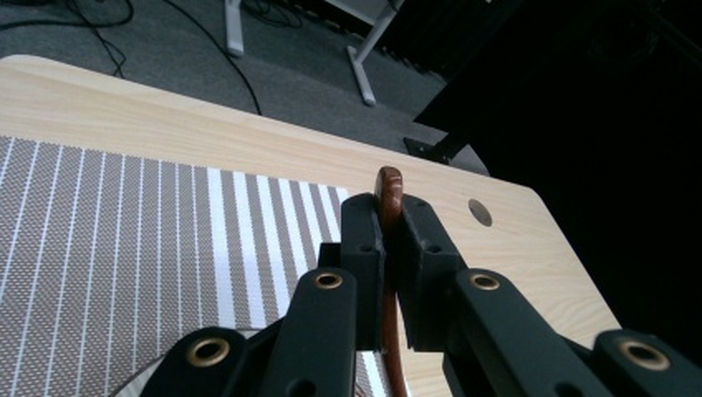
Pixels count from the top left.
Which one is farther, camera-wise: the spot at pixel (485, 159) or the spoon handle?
spot at pixel (485, 159)
